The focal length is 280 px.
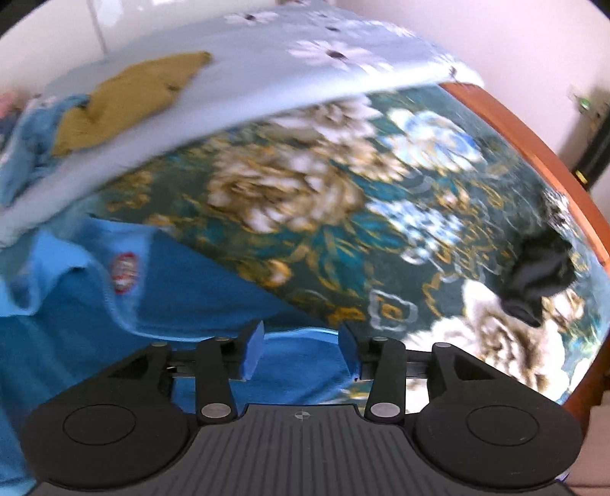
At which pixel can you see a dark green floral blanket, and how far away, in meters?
(343, 228), 0.366 meters

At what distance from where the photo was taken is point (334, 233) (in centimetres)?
36.2

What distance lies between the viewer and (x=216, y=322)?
28.7 cm

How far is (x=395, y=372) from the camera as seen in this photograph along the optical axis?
7.4 centimetres

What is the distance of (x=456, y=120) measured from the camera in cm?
49.0

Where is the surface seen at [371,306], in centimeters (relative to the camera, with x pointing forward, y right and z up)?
(31.3, 7.8, -5.1)

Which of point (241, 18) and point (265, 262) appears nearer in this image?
point (265, 262)

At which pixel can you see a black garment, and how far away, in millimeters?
(541, 278), 276 millimeters

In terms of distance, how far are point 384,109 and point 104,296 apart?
0.590 m

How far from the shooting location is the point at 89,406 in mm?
46

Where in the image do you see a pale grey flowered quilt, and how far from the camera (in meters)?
(305,65), 0.512 meters

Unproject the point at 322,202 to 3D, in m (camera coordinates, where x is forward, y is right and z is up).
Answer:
(0.388, 0.028, 0.082)

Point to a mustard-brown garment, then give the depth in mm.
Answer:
[129, 99], 432 mm

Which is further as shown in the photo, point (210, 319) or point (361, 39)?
point (361, 39)

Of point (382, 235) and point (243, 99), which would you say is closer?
point (382, 235)

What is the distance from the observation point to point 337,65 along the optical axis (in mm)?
506

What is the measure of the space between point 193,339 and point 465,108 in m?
0.709

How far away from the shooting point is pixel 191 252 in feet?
1.071

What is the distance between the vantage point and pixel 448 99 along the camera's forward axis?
53.7 cm

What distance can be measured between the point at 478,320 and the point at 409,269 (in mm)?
110

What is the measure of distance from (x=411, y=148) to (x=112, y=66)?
3.586ft
